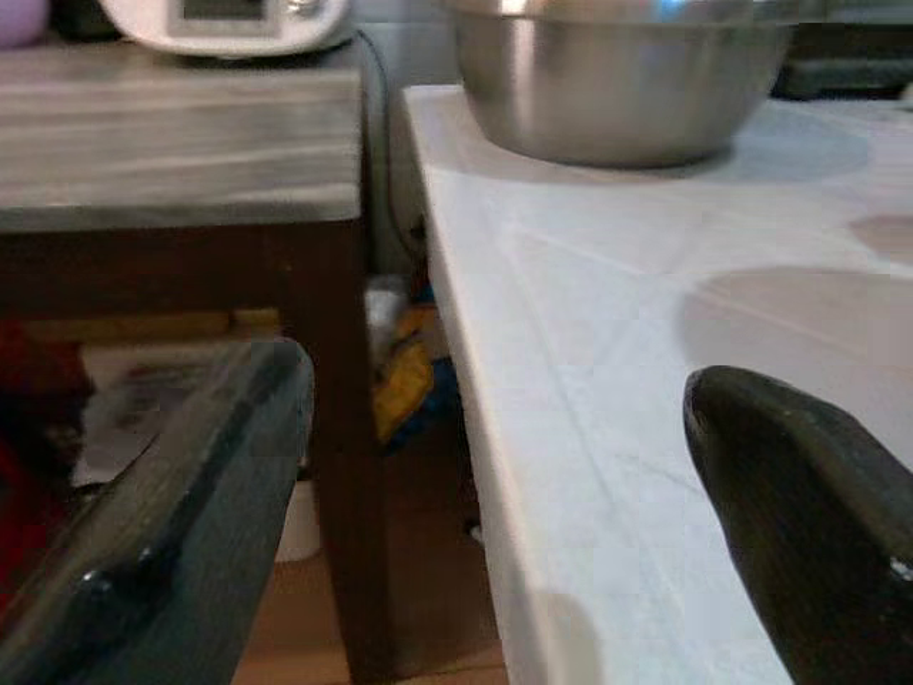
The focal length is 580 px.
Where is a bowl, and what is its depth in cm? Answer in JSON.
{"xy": [575, 82], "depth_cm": 34.6}
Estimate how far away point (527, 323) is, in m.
0.23
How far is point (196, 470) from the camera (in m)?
0.06
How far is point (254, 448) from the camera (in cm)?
7.4
